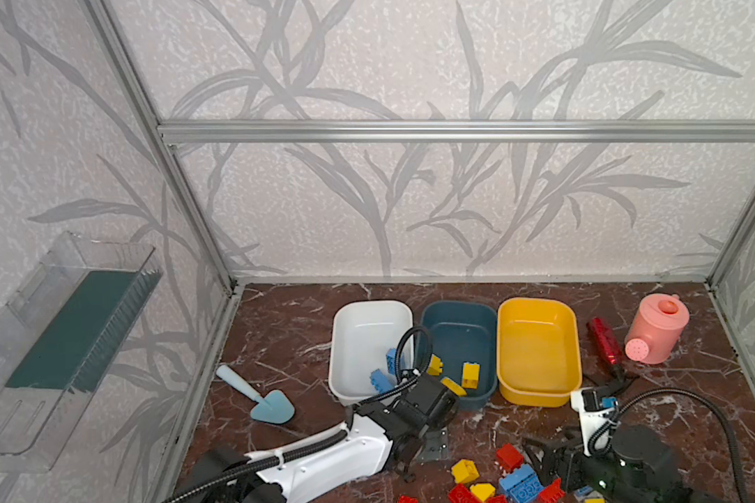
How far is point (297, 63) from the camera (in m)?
0.888
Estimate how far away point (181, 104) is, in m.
0.937
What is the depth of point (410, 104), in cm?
94.3
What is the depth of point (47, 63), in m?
0.730
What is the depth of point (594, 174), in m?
1.066
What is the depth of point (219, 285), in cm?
123.4
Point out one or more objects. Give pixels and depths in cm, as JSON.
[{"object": "pink toy watering can", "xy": [660, 319], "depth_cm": 100.5}, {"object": "yellow square lego brick", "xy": [465, 471], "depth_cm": 90.6}, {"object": "yellow plastic bin", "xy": [538, 350], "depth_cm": 108.7}]
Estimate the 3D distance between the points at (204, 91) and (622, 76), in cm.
74.6
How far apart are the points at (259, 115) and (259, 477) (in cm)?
73.8
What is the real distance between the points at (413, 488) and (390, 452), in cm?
31.3
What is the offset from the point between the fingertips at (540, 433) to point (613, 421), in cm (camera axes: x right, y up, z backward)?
7.8, 4.1, 11.4
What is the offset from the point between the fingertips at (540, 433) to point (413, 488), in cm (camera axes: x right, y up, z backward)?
-20.8, -11.9, -10.6
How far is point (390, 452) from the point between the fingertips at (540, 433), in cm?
27.8
